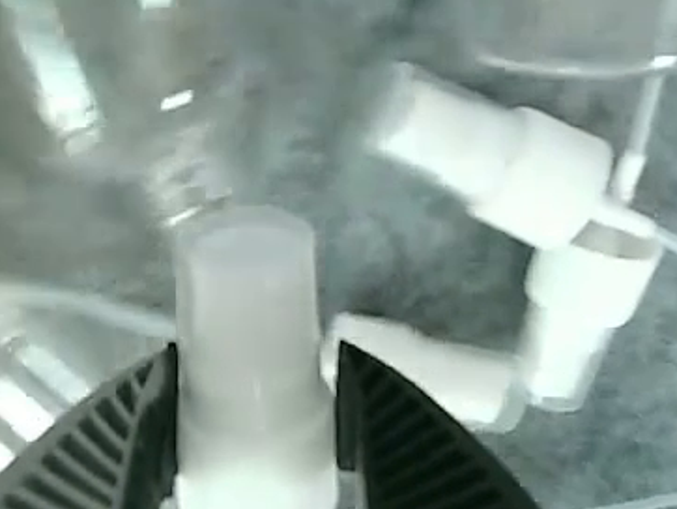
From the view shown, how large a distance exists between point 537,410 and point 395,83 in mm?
97

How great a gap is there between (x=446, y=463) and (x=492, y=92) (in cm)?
8.3

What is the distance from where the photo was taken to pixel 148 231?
0.17m

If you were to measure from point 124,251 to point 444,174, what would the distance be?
2.64 inches

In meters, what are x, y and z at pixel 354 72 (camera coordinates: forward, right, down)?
(0.158, 0.003, -0.034)

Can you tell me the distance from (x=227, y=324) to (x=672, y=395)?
0.461 ft

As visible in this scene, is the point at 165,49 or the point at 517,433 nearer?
the point at 165,49

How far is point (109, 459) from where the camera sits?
10.6 centimetres

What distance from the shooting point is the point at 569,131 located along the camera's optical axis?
0.529 ft

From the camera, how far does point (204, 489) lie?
0.12 m

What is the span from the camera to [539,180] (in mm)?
159

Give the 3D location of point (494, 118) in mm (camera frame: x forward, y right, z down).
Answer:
(155, 28, -24)

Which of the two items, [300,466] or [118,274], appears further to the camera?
[118,274]

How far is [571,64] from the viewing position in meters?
0.16

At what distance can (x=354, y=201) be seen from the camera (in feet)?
0.57

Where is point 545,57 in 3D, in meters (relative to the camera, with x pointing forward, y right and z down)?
(0.162, 0.039, -0.037)

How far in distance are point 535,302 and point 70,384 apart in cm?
10.5

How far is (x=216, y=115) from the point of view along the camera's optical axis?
0.16 m

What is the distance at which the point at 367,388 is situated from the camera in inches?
4.89
